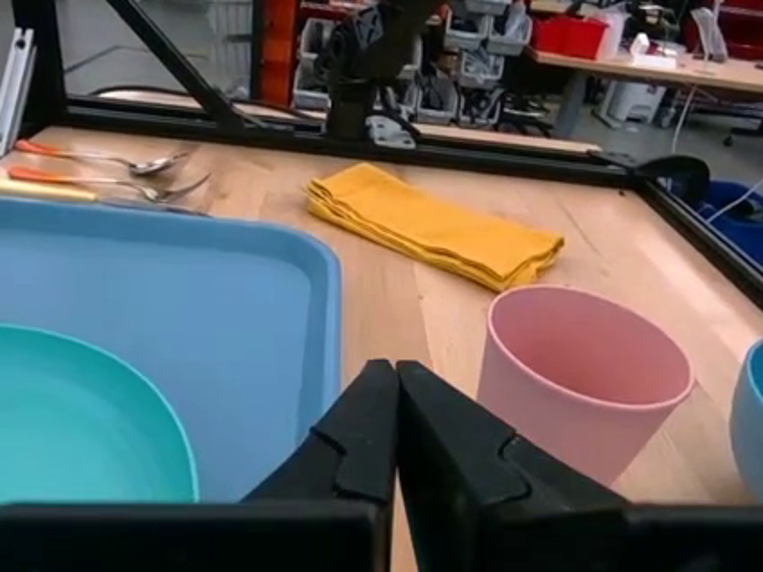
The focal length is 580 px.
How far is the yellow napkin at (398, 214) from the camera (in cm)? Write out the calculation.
Real size: about 23.3 cm
Edge pixels: (312, 183), (544, 268)
Size in pixels = sqrt((544 - 312)^2 + (268 - 183)^2) = 247 px
Depth = focal length * real size / size in pixels = 580 * 23.3 / 247 = 54.7 cm
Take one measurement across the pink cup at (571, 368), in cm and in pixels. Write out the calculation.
Real size: about 7.6 cm
Edge pixels: (490, 314), (657, 426)
Size in pixels = sqrt((657 - 490)^2 + (426 - 314)^2) = 201 px
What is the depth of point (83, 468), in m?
0.27
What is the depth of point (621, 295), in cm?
49.1
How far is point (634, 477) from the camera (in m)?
0.32
